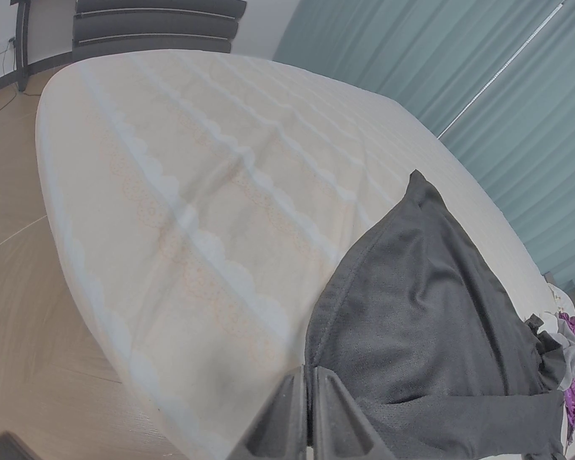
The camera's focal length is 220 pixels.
Camera distance of the spot at pixel x=217, y=136 in cm? Just the number. Answer: 20.5
Find the depth of the spot at pixel x=388, y=221. Answer in cm. Just the number. Answer: 21.9
From this vantage point, how far off is the spot at pixel x=234, y=234 in cm? Just the number. Answer: 14.9
